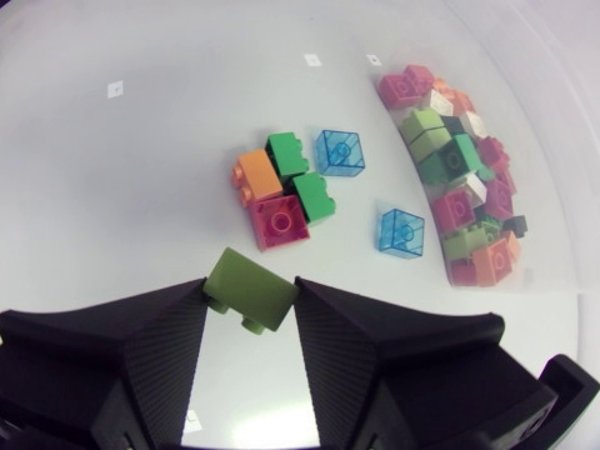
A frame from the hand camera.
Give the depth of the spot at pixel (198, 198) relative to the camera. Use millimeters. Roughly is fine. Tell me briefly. I'd estimate 196 millimeters.
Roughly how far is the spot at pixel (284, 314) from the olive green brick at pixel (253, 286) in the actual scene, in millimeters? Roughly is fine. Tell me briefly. The distance is about 15 millimeters.
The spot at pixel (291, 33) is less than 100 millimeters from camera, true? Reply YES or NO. NO
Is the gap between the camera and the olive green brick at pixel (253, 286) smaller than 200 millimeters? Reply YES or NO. YES
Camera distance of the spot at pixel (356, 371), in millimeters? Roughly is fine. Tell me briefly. I'd estimate 50 millimeters.
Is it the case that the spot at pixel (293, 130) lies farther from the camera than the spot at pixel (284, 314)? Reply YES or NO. YES
